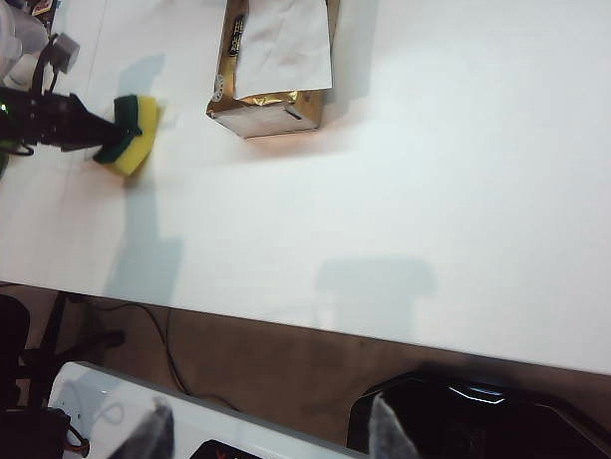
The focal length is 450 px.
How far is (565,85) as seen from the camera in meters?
0.293

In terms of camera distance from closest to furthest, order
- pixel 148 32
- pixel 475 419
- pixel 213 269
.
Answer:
pixel 213 269 < pixel 148 32 < pixel 475 419

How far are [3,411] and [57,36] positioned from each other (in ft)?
1.368

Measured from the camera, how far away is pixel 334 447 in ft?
1.172

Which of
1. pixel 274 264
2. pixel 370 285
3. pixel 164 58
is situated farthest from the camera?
pixel 164 58

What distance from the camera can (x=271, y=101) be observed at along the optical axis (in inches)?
14.88

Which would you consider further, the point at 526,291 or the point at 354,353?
the point at 354,353

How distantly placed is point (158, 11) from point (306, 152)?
0.364 metres

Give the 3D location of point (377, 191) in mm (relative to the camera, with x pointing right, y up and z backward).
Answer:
(58, 31, -362)

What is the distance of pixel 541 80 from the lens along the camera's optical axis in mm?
303

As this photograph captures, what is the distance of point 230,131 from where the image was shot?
1.592 feet

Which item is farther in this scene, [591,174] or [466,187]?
[466,187]

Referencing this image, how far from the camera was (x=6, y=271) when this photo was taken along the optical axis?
2.440 ft

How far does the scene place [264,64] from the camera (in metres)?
0.385

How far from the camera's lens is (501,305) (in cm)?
29.0

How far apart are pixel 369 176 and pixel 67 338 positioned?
206.8 centimetres

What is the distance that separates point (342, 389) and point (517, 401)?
1.499 feet

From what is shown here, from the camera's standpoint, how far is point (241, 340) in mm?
1435

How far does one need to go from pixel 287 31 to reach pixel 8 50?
607mm

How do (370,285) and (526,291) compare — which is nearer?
(526,291)

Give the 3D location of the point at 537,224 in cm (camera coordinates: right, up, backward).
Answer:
(14.8, 0.3, -28.7)

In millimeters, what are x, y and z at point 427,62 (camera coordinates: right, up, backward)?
(96, 132, -358)

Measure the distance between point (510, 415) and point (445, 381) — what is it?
0.147 m
